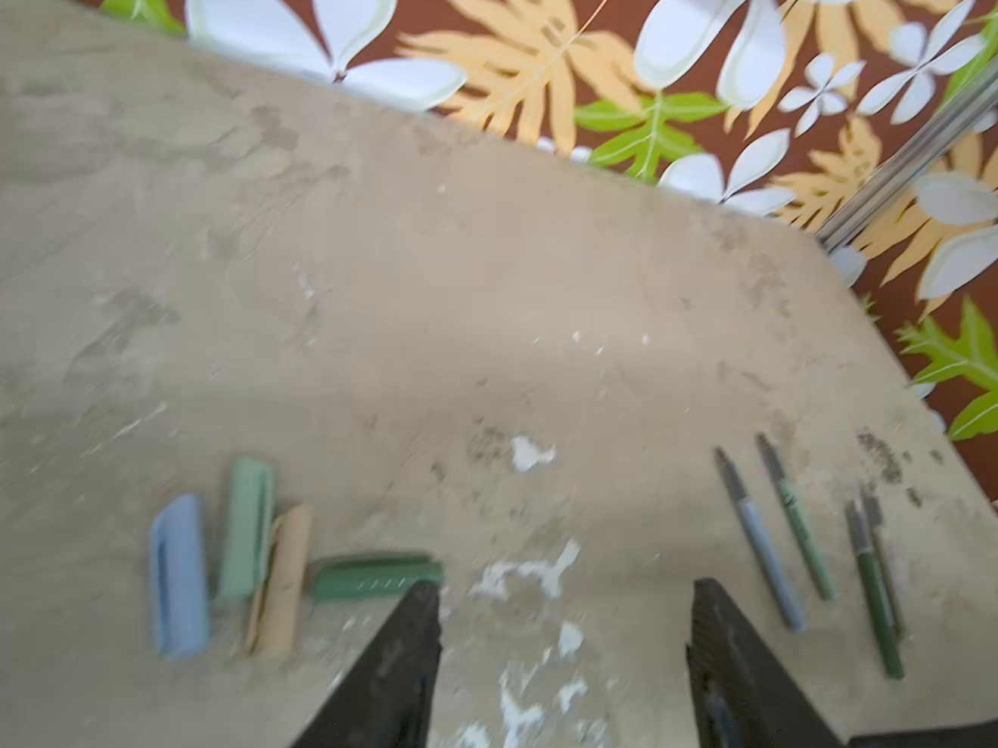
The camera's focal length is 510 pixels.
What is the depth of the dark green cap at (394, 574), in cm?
22.3
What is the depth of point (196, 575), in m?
0.205
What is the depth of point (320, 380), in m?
0.287
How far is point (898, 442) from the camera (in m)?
0.535
